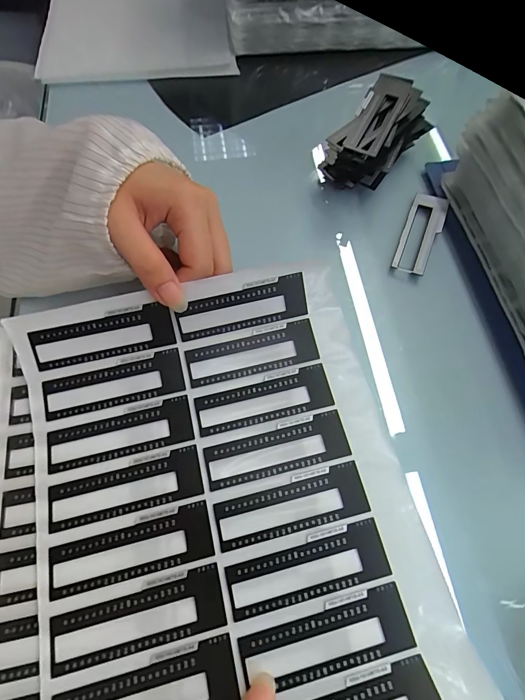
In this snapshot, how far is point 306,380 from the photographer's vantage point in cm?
24.4

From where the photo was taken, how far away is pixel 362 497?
21.6cm

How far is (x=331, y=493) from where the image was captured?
21.6 cm

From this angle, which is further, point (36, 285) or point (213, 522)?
point (36, 285)

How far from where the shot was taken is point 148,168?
220mm

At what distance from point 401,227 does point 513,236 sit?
8.0 cm

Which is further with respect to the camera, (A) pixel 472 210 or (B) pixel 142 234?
(A) pixel 472 210

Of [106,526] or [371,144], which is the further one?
[371,144]

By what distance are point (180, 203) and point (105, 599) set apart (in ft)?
0.72

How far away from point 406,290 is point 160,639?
27.6 cm

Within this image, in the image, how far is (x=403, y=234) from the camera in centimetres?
30.4

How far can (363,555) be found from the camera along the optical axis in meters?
0.20

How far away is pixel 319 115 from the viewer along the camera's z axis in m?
0.45

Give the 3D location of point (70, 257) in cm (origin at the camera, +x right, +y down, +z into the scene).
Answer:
(-12.1, -5.8, 23.4)

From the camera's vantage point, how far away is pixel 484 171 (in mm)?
288

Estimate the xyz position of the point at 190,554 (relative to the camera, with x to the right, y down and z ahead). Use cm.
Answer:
(-3.9, 11.2, 20.3)

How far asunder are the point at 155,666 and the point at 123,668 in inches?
0.61

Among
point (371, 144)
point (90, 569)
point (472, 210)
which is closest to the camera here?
point (90, 569)

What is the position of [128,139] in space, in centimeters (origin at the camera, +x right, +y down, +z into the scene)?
(-8.1, -12.7, 22.6)

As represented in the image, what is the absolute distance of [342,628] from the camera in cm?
19.0

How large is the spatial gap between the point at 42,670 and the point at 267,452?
15.2 centimetres

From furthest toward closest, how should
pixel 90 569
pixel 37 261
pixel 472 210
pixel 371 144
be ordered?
pixel 472 210 > pixel 371 144 > pixel 37 261 > pixel 90 569

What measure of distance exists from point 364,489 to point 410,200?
24.5 cm
